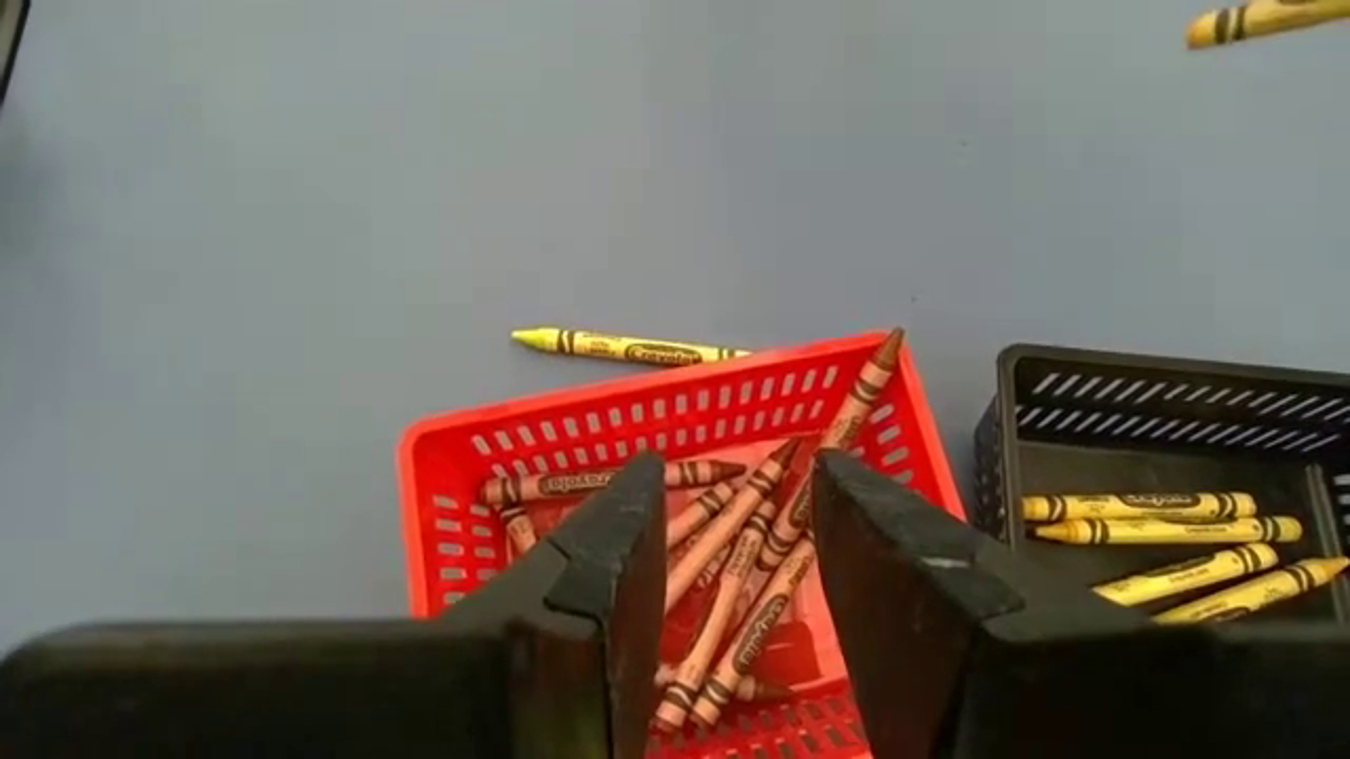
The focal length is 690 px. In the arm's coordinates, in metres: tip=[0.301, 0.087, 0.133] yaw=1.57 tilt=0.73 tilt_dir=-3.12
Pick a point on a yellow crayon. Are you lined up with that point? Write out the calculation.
Yellow crayon: at (1304, 576)
Where the gripper would land if lowered straight down: (710, 575)
Offset right in the image: about 0.202 m
Offset up in the image: about -0.001 m
Image right, in the arm's axes = (cos(yaw), sin(yaw)) = (cos(1.57), sin(1.57)) = (0.001, 1.000)
Image up, in the arm's axes = (-sin(yaw), cos(yaw)) = (-1.000, 0.001)
Move = offset right * image right + offset up * image up = 0.202 * (0.001, 1.000) + (-0.001) * (-1.000, 0.001) = (0.001, 0.202) m
Goal = tip + move = (0.301, 0.087) + (0.001, 0.202) = (0.302, 0.289) m
Distance to move = sqrt(0.001^2 + 0.202^2) = 0.202 m
Lined up (within 0.02 m)? 0.202 >= 0.02, so no
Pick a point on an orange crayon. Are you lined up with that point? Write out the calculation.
Orange crayon: at (686, 473)
Where the gripper would land if lowered straight down: (710, 575)
Offset right in the image: about -0.007 m
Offset up in the image: about 0.034 m
Image right, in the arm's axes = (cos(yaw), sin(yaw)) = (cos(1.57), sin(1.57)) = (0.001, 1.000)
Image up, in the arm's axes = (-sin(yaw), cos(yaw)) = (-1.000, 0.001)
Move = offset right * image right + offset up * image up = -0.007 * (0.001, 1.000) + 0.034 * (-1.000, 0.001) = (-0.034, -0.007) m
Goal = tip + move = (0.301, 0.087) + (-0.034, -0.007) = (0.267, 0.080) m
Distance to move = sqrt((-0.034)^2 + (-0.007)^2) = 0.035 m
Lined up (within 0.02 m)? 0.035 >= 0.02, so no
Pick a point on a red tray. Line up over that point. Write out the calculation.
Red tray: at (714, 410)
Where the gripper would land if lowered straight down: (710, 575)
Offset right in the image: about 0.002 m
Offset up in the image: about 0.049 m
Image right, in the arm's axes = (cos(yaw), sin(yaw)) = (cos(1.57), sin(1.57)) = (0.001, 1.000)
Image up, in the arm's axes = (-sin(yaw), cos(yaw)) = (-1.000, 0.001)
Move = offset right * image right + offset up * image up = 0.002 * (0.001, 1.000) + 0.049 * (-1.000, 0.001) = (-0.049, 0.002) m
Goal = tip + move = (0.301, 0.087) + (-0.049, 0.002) = (0.252, 0.089) m
Distance to move = sqrt((-0.049)^2 + 0.002^2) = 0.049 m
Lined up before moving (within 0.02 m)? 0.049 >= 0.02, so no
